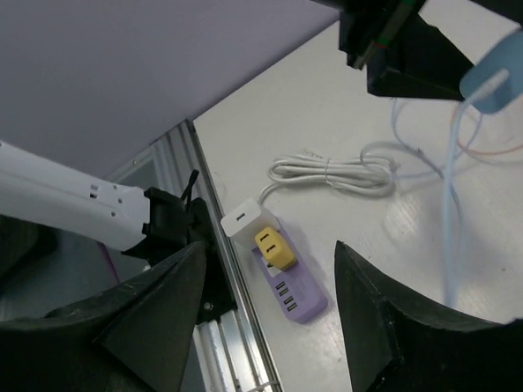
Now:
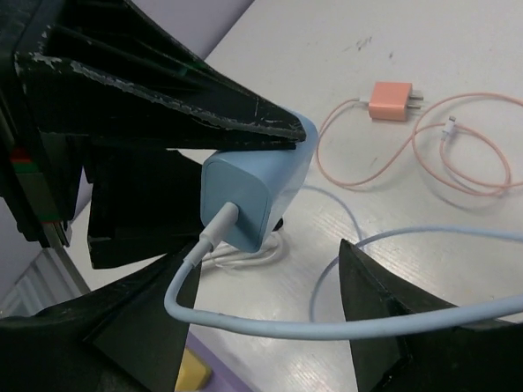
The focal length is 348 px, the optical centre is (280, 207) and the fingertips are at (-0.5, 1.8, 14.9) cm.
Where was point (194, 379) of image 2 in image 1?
[284, 259]
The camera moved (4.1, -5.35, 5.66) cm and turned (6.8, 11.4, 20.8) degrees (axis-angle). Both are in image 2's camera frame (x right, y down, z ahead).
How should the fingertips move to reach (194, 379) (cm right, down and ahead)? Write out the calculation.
Same point in image 1: (284, 259)
Lens distortion: small
With the camera's turn undone = (284, 259) rotated by (-6.8, -11.4, -20.8) degrees = (241, 310)
Shift in y = 310 - 379 = -69 px
Pixels from centre = 310 - 207 = 103 px
Depth = (focal length × move down - pixels from centre × move ahead) / shift = (348 × (-5.35) - 103 × 5.66) / (-69) = (-1861.8 - 582.98) / (-69) = -2444.78 / (-69) = 35.4 cm
Right of the camera = (x - centre x) × depth / focal length = (194 - 280) × 35.4 / 348 = -8.7 cm
Down from the camera = (y - centre y) × depth / focal length = (379 - 207) × 35.4 / 348 = 17.5 cm
Offset = (right, down, depth) - fingertips = (-8.7, 17.5, 35.4) - (-0.5, 1.8, 14.9) = (-8.2, 15.7, 20.5) cm
Would the fingertips close on that exact spot? no
